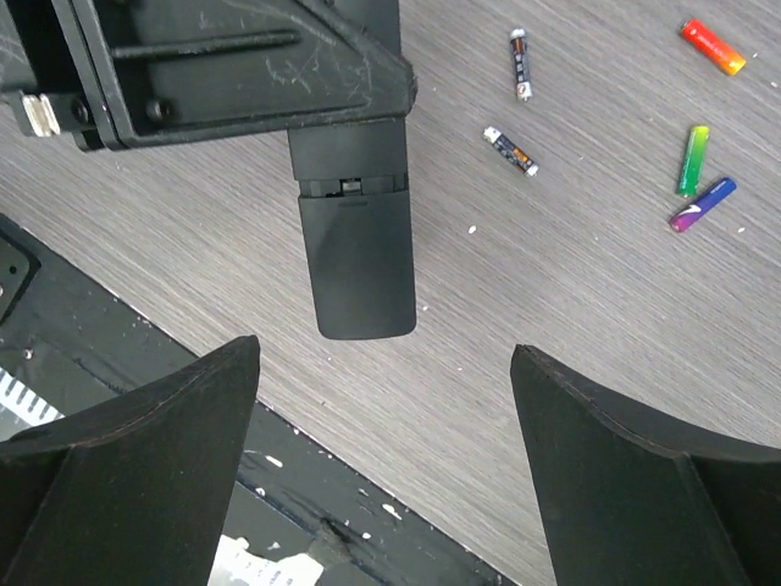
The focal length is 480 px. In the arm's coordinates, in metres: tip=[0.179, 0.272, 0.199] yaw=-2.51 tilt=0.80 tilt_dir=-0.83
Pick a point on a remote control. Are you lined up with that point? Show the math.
Remote control: pixel (356, 244)
Spot straight below the gripper: (394, 333)
Error right in the image ≈ -0.012 m
Error up in the image ≈ 0.032 m
Image right, in the arm's axes = (cos(yaw), sin(yaw)) = (cos(-2.51), sin(-2.51)) = (-0.807, -0.590)
Image up, in the arm's axes = (-sin(yaw), cos(yaw)) = (0.590, -0.807)
Move = error right × image right + error up × image up = -0.012 × (-0.807, -0.590) + 0.032 × (0.590, -0.807) = (0.029, -0.019) m
Target = tip + move = (0.179, 0.272) + (0.029, -0.019) = (0.208, 0.253) m
Length of the move = √(0.029² + (-0.019)²) = 0.035 m
Lined up (within 0.02 m)? 0.035 ≥ 0.02, so no
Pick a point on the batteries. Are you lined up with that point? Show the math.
Batteries: pixel (694, 160)
Spot straight below the gripper: (394, 333)
Error right in the image ≈ 0.172 m
Error up in the image ≈ 0.088 m
Image right, in the arm's axes = (cos(yaw), sin(yaw)) = (cos(-2.51), sin(-2.51)) = (-0.807, -0.590)
Image up, in the arm's axes = (-sin(yaw), cos(yaw)) = (0.590, -0.807)
Move = error right × image right + error up × image up = 0.172 × (-0.807, -0.590) + 0.088 × (0.590, -0.807) = (-0.087, -0.172) m
Target = tip + move = (0.179, 0.272) + (-0.087, -0.172) = (0.092, 0.100) m
Length of the move = √((-0.087)² + (-0.172)²) = 0.193 m
Lined up (within 0.02 m)? 0.193 ≥ 0.02, so no
